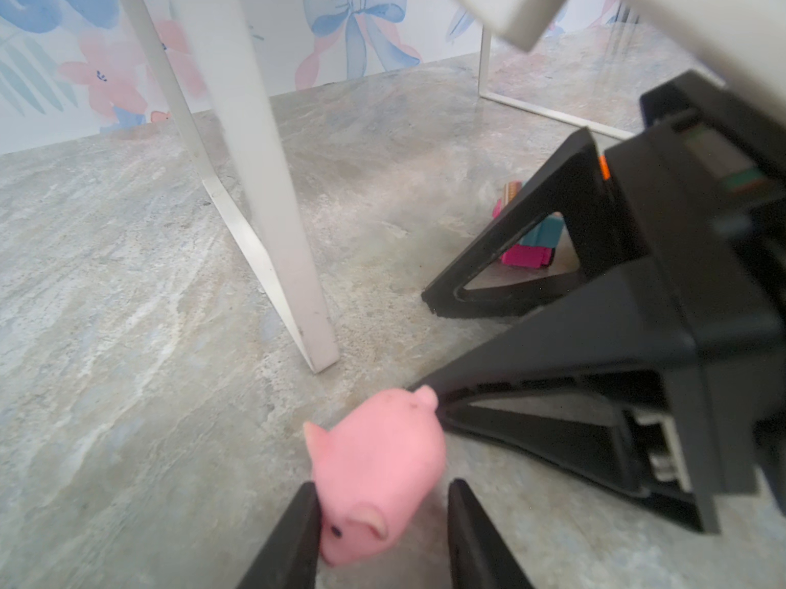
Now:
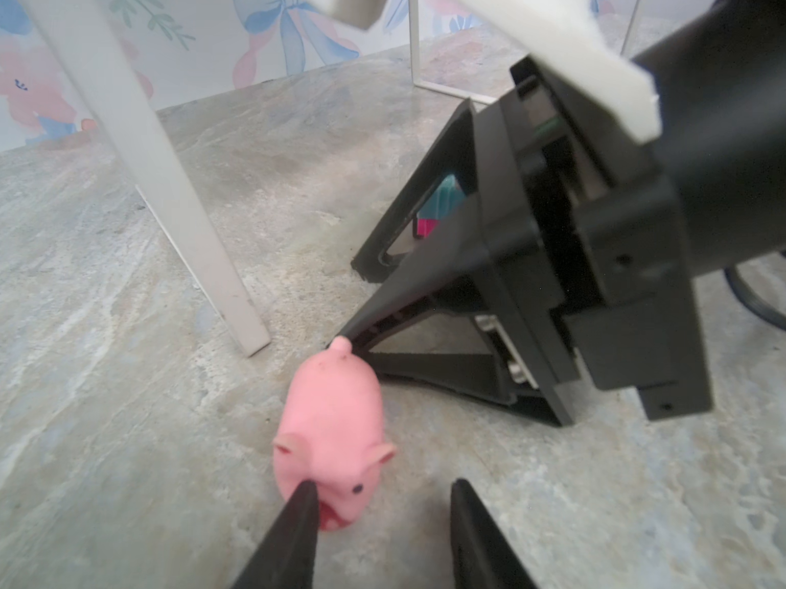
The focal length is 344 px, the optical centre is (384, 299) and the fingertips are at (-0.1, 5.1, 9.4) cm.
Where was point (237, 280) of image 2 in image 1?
[320, 296]
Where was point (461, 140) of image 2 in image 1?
[577, 174]
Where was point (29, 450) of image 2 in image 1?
[97, 446]
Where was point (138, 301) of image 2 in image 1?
[204, 300]
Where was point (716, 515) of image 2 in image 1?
out of view
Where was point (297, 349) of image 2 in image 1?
[366, 371]
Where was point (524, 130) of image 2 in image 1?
[699, 179]
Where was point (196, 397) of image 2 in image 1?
[262, 411]
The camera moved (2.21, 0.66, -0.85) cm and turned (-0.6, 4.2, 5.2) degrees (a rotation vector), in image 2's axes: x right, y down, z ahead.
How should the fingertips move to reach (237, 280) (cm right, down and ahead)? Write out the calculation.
Match in image 1: (320, 296)
Lens distortion: small
With the camera's turn undone = (320, 296) rotated by (0.6, -4.2, -5.2) degrees = (293, 299)
Disparity in x = 293 − 237 = 56 px
Pixels from centre = 293 − 384 = -91 px
Depth = (focal length × move right − pixels from centre × move ahead) / disparity = (344 × 2.21 − (-91) × (-0.85)) / 56 = (760.24 − 77.35) / 56 = 682.89 / 56 = 12.2 cm
Right of the camera = (x − centre x) × depth / focal length = (237 − 384) × 12.2 / 344 = -5.2 cm
Down from the camera = (y − centre y) × depth / focal length = (280 − 299) × 12.2 / 344 = -0.7 cm
Offset = (right, down, depth) − fingertips = (-5.2, -0.7, 12.2) − (-0.1, 5.1, 9.4) = (-5.1, -5.8, 2.8) cm
Between the fingers? no
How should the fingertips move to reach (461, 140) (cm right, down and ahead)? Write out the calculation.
Match in image 1: (577, 174)
Lens distortion: small
With the camera's turn undone = (577, 174) rotated by (0.6, -4.2, -5.2) degrees = (534, 159)
Disparity in x = 534 − 461 = 73 px
Pixels from centre = 534 − 384 = 150 px
Depth = (focal length × move right − pixels from centre × move ahead) / disparity = (344 × 2.21 − 150 × (-0.85)) / 73 = (760.24 − (-127.5)) / 73 = 887.74 / 73 = 12.2 cm
Right of the camera ≈ 2.7 cm
Down from the camera ≈ -5.3 cm
Offset = (right, down, depth) − fingertips = (2.7, -5.3, 12.2) − (-0.1, 5.1, 9.4) = (2.8, -10.4, 2.8) cm
Between the fingers? no
